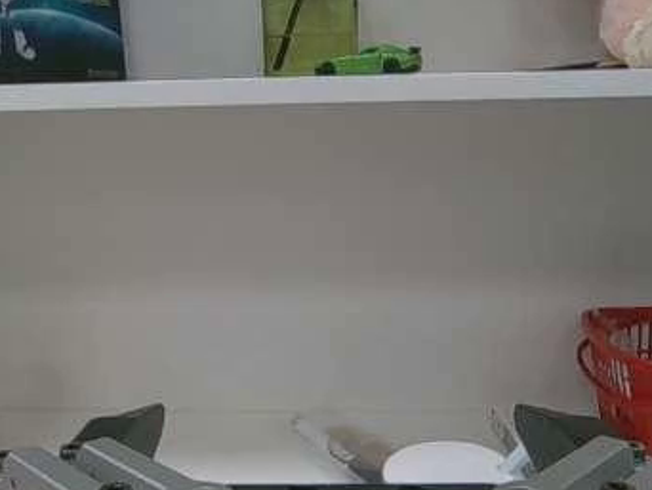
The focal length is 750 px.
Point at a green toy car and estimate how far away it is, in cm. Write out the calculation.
Pixel: (370, 60)
Endpoints: (322, 62), (419, 58)
Apparent size = √((419 - 322)² + (62 - 58)²) = 97 px
Physical size ≈ 7.2 cm
Depth = focal length × physical size / apparent size = 750 × 7.2 / 97 = 55.7 cm
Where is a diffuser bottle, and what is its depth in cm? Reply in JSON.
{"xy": [309, 16], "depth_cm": 70.0}
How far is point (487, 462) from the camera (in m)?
0.473
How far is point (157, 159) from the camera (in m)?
0.775
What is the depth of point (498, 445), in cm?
72.1
